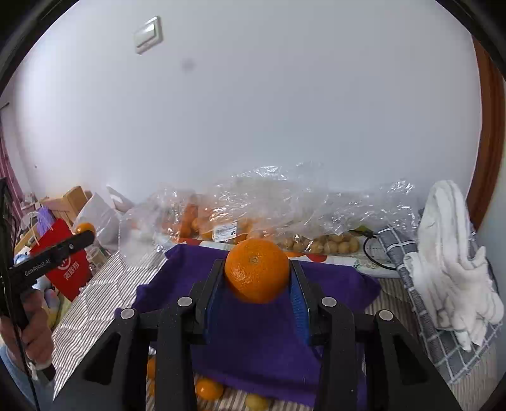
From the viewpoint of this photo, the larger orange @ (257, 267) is 102 mm away.
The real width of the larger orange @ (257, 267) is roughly 37 mm.
